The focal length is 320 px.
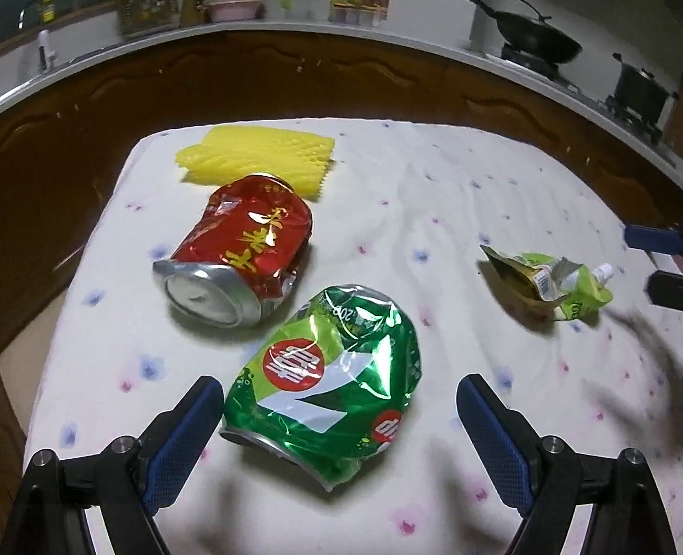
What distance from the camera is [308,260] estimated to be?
0.217 metres

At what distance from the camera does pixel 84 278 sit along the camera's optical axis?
18.1 centimetres

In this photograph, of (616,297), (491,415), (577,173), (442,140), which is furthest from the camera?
(577,173)

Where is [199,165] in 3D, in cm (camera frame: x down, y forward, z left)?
(-10.2, 26.2, 12.8)

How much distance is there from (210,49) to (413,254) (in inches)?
51.34

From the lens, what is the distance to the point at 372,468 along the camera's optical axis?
131mm

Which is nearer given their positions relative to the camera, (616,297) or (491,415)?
(491,415)

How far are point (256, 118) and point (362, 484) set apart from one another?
1342mm

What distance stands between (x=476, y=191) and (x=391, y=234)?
5.66 inches

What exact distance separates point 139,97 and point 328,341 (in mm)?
1196

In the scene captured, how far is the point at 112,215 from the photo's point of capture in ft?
0.753

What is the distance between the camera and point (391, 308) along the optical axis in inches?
5.60

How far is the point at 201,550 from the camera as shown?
93 millimetres

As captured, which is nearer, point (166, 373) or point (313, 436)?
point (313, 436)

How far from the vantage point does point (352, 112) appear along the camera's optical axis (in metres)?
0.993

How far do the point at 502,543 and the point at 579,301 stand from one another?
0.188 metres

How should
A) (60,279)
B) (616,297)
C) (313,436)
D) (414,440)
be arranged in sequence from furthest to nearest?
(60,279), (616,297), (414,440), (313,436)

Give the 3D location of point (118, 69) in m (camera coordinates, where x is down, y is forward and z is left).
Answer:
(-0.706, 0.718, 0.735)

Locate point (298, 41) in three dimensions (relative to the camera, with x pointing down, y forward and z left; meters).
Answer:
(-0.827, 0.908, 0.146)

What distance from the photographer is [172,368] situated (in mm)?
152

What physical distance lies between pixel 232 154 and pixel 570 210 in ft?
1.324

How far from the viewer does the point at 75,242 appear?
860 millimetres
